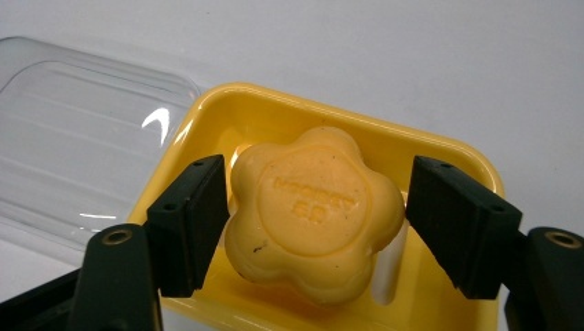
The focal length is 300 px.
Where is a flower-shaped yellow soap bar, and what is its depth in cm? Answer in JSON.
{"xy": [317, 218], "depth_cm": 9.7}
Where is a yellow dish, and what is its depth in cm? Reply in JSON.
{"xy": [241, 115], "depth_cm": 14.0}
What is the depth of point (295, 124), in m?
0.134
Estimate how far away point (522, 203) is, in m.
0.147
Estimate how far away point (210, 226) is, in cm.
8.3
